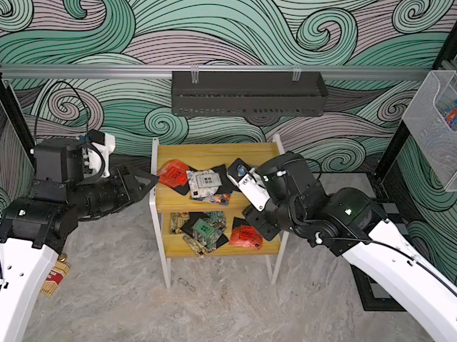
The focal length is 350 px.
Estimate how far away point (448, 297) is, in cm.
42.0
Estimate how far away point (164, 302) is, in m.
0.943
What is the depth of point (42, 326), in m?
0.893
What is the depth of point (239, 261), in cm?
101.8
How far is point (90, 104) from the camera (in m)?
1.083
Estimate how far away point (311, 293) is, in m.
0.953
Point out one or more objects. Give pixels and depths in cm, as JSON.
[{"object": "jasmine tea bag lower shelf", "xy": [204, 232], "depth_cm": 86.5}, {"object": "red blue item in bin", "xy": [453, 115], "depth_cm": 85.4}]
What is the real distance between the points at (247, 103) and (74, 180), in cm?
55.0
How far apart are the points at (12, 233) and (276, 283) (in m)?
0.698
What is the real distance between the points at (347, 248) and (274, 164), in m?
0.150
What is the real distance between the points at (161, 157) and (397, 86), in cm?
73.8
